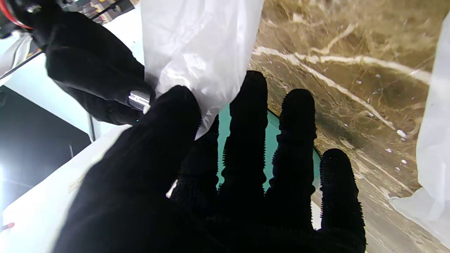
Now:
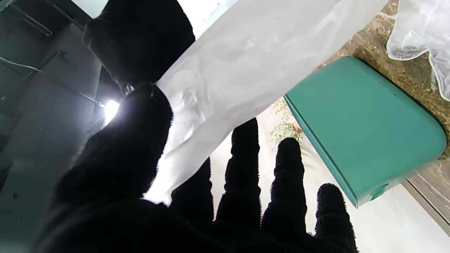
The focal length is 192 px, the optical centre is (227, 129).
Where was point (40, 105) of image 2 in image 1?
out of view
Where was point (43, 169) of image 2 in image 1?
out of view
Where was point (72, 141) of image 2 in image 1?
out of view
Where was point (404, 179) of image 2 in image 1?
hidden
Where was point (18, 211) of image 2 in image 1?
out of view
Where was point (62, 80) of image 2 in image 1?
out of view
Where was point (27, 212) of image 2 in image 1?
out of view
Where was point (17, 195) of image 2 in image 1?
out of view
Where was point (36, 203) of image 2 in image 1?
out of view
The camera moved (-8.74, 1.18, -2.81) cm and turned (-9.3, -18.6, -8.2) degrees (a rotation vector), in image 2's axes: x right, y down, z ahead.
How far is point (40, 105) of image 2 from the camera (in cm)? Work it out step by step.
Same point in image 1: out of view, so can't triangulate
Depth ≈ 231.4 cm
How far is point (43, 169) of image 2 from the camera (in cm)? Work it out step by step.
Same point in image 1: out of view, so can't triangulate
Depth ≈ 204.0 cm
